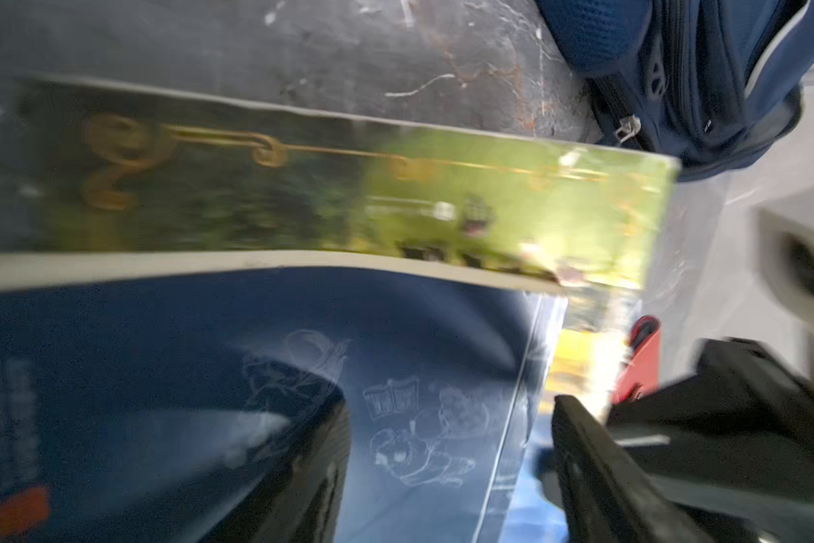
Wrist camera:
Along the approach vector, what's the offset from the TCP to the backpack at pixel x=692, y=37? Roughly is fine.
5 inches
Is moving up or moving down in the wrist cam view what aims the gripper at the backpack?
up
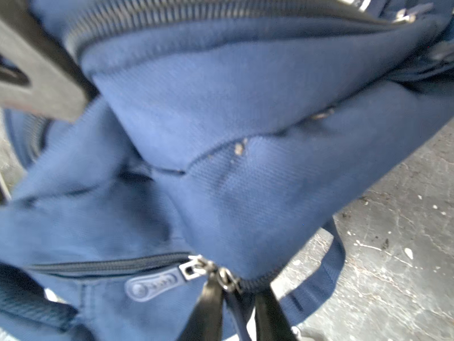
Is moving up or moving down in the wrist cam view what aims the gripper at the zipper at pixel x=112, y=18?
up
